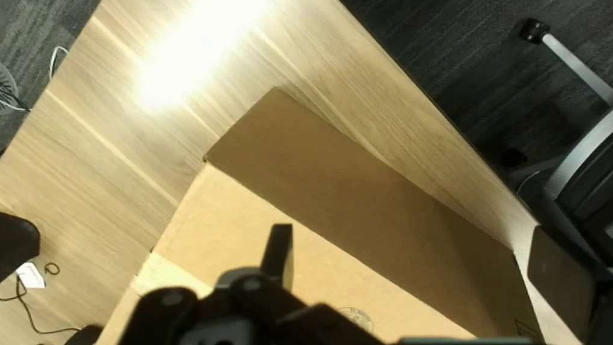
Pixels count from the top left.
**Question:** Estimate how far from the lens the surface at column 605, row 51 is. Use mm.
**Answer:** 1182

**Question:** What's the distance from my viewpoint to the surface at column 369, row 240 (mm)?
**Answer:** 485

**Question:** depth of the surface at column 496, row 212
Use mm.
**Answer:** 674

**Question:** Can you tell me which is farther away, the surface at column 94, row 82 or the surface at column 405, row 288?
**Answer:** surface at column 94, row 82

